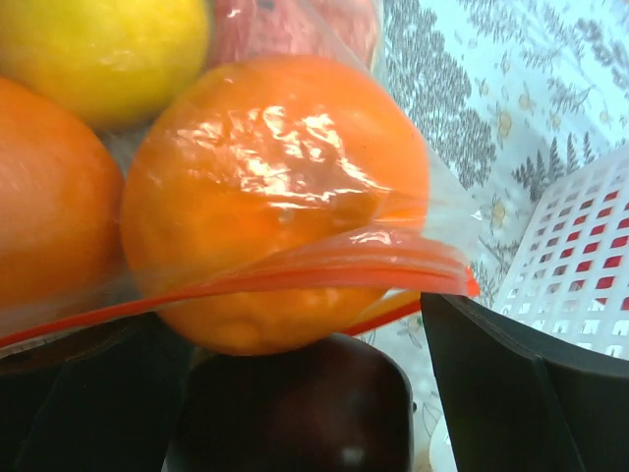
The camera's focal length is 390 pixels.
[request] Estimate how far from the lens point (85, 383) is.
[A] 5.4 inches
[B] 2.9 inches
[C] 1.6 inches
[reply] [B]
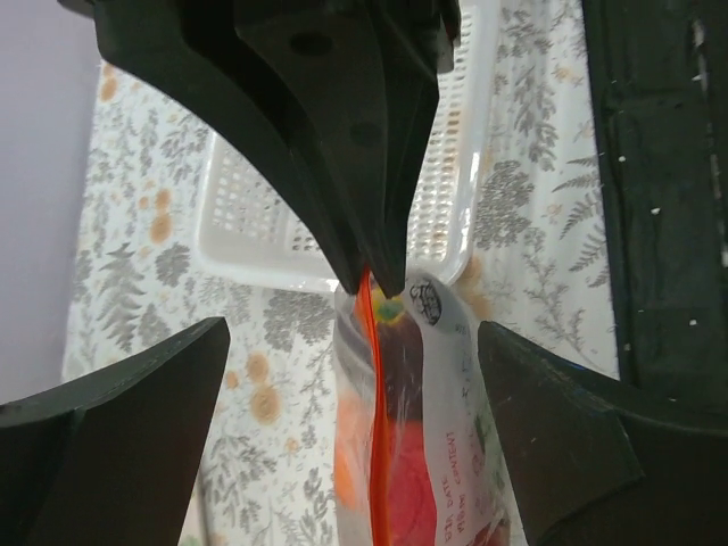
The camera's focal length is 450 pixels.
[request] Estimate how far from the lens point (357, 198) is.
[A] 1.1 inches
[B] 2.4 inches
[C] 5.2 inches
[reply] [C]
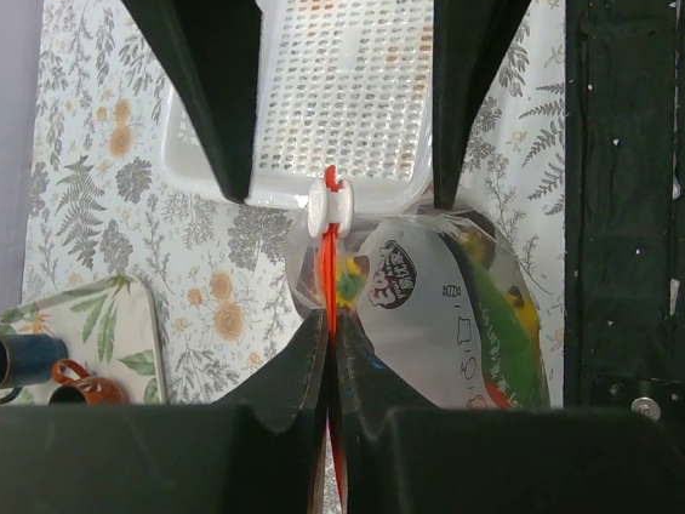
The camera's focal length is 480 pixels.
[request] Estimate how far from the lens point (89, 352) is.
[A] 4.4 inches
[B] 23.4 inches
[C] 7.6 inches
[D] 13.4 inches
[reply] [B]
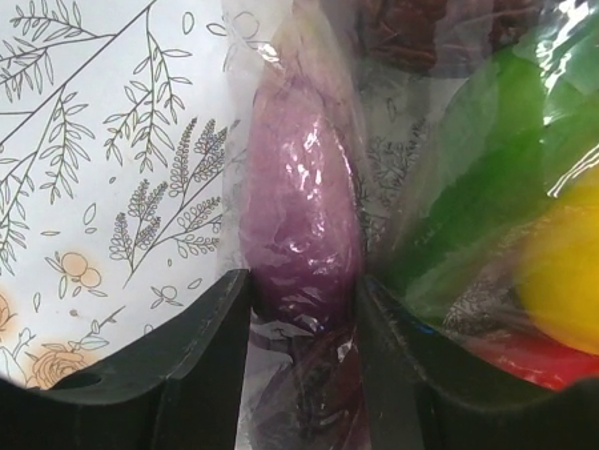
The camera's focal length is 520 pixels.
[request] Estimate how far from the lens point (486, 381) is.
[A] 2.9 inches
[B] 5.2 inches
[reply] [A]
